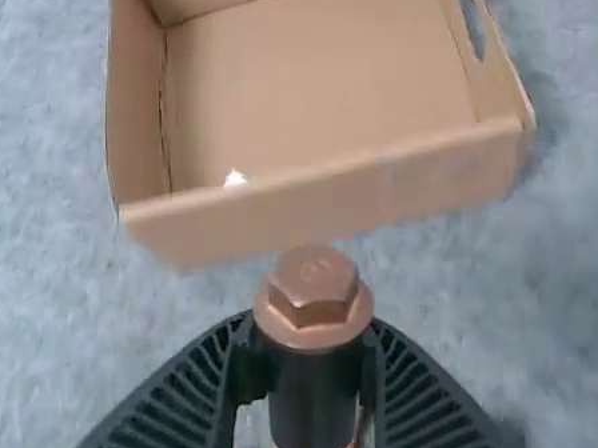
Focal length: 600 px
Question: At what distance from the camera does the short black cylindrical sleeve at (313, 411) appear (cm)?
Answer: Around 12.3 centimetres

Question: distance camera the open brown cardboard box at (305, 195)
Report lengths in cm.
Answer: Around 27.5 centimetres

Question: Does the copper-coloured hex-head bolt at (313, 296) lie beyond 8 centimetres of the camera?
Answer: Yes

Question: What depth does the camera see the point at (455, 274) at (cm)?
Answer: Around 30.2 centimetres

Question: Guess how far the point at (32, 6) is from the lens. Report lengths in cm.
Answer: Around 45.6 centimetres

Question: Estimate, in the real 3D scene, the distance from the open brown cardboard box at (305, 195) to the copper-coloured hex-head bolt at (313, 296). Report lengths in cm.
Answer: Around 16.8 centimetres

